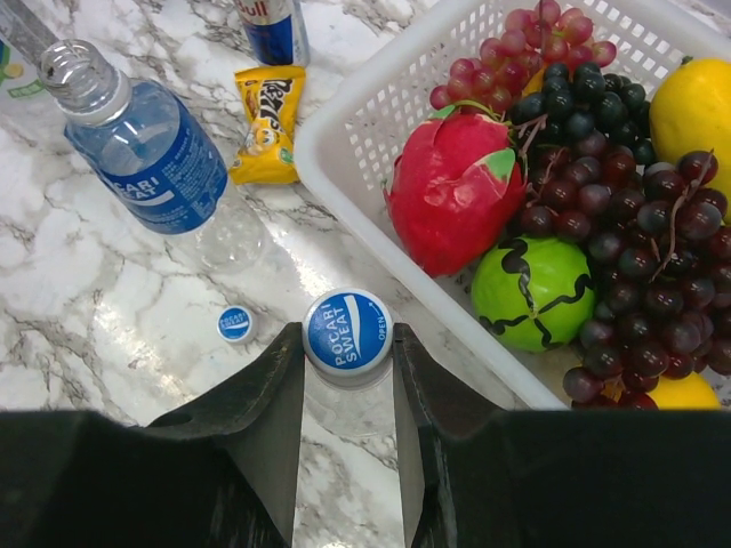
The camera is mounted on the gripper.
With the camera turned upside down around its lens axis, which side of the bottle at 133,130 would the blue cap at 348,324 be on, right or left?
left

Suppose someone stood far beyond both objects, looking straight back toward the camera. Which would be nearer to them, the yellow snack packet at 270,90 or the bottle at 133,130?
the yellow snack packet

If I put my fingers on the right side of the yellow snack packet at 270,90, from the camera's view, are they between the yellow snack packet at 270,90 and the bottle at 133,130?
no

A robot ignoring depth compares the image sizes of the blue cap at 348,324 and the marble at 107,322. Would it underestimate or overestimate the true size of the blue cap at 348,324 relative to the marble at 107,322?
overestimate

